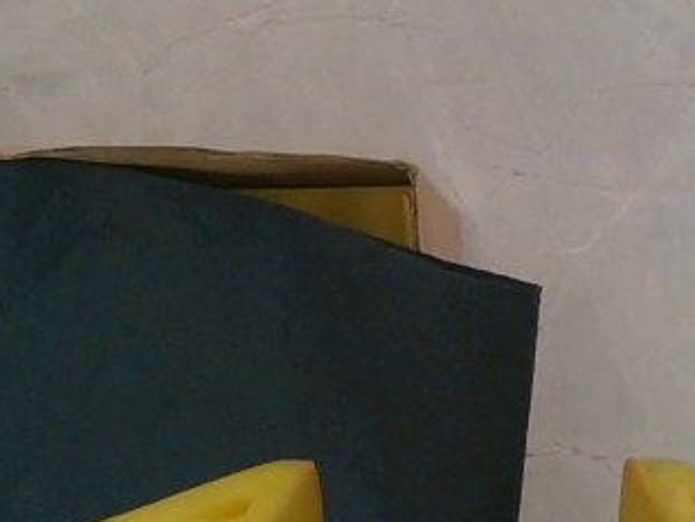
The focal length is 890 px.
The surface at (151,138) closer than the surface at (28,428)? Format: JSON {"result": false}
The surface at (459,439) closer than the surface at (545,82)? Format: JSON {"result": true}
Give me the depth of the surface at (621,217). Use m. Format: JSON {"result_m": 0.178}
From the viewpoint of this shot, is the surface at (525,16) under 0.092 meters away? Format: JSON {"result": false}
How far from the camera would you say the surface at (448,25) is, in m? Format: JSON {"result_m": 0.190}
